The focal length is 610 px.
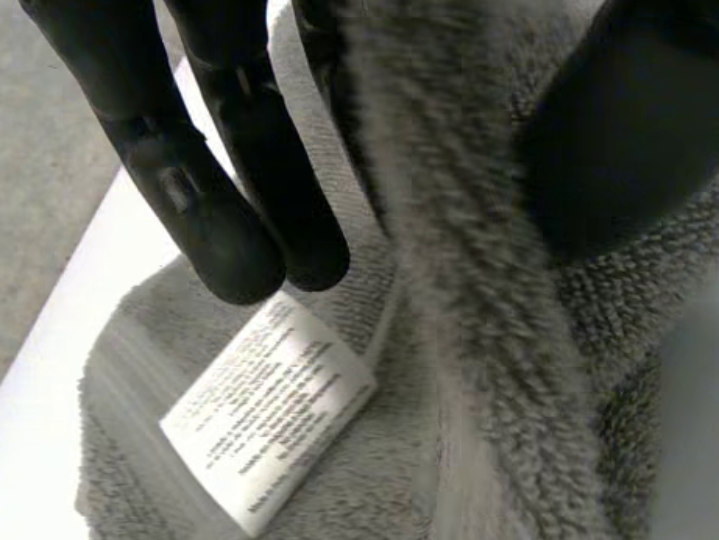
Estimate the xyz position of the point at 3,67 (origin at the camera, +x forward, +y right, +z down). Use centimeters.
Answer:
(55.8, -30.4, -17.3)

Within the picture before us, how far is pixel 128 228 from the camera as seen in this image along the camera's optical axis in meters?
0.505

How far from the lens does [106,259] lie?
50.8 centimetres

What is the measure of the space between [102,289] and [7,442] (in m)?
0.140

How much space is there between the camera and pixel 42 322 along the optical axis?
22.62 inches

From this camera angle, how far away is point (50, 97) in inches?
22.83

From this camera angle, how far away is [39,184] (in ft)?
1.918

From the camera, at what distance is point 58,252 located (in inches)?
23.55

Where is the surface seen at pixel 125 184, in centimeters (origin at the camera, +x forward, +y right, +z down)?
(57.6, -21.0, -7.6)

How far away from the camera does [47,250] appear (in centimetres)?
59.3

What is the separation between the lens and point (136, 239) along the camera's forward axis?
47.8cm

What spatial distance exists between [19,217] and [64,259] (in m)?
0.052
